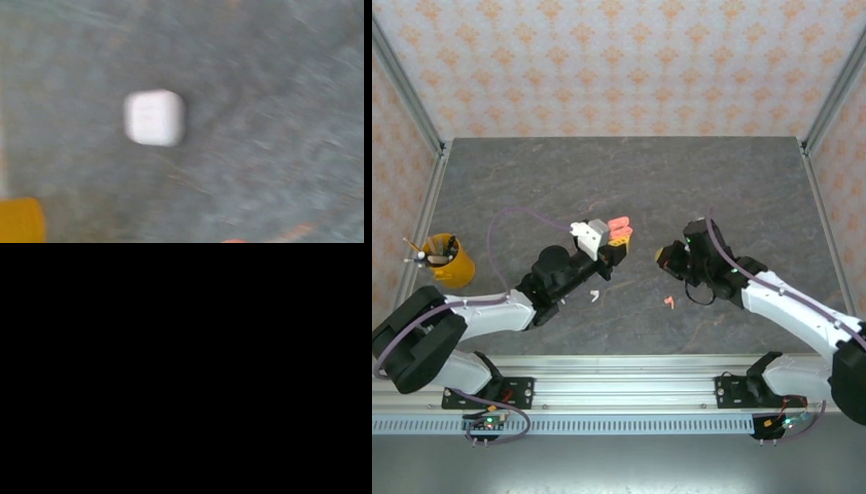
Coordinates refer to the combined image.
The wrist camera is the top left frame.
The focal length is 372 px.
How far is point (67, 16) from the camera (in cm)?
44.6
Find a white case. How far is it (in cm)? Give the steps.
Position in the image: (154, 118)
Endpoints: (154, 90), (154, 145)
Span in pixels = 145 − 90 = 55 px
Physical span ≈ 4.5 cm
Distance = focal length × physical span / span in pixels = 372 × 4.5 / 55 = 30.4 cm
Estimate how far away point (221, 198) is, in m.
0.275
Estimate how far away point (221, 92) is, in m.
0.273
